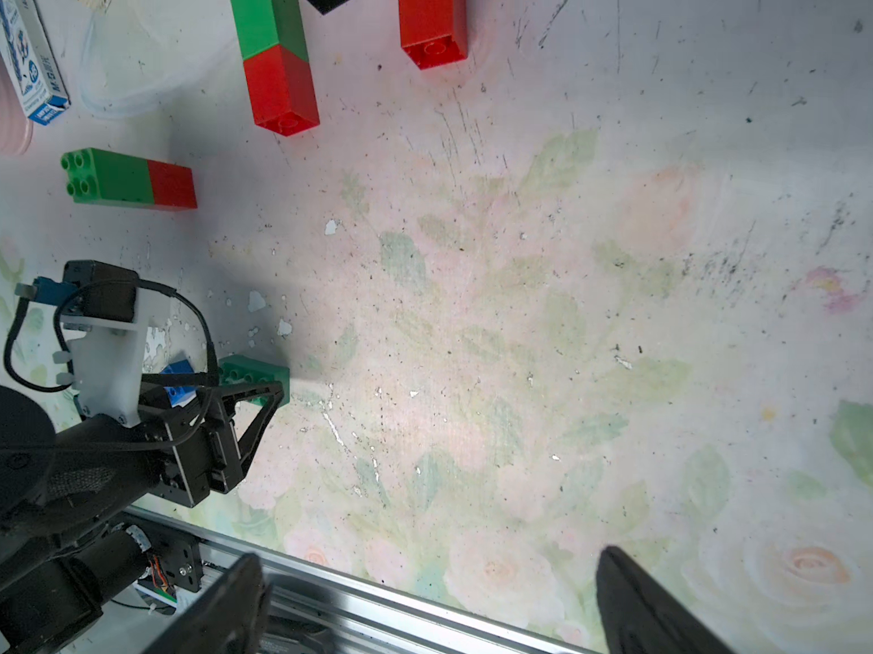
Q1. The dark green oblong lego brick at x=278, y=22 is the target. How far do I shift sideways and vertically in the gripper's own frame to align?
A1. left by 9.7 centimetres; up by 15.5 centimetres

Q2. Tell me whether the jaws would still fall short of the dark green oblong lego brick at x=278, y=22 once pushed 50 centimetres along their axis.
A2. no

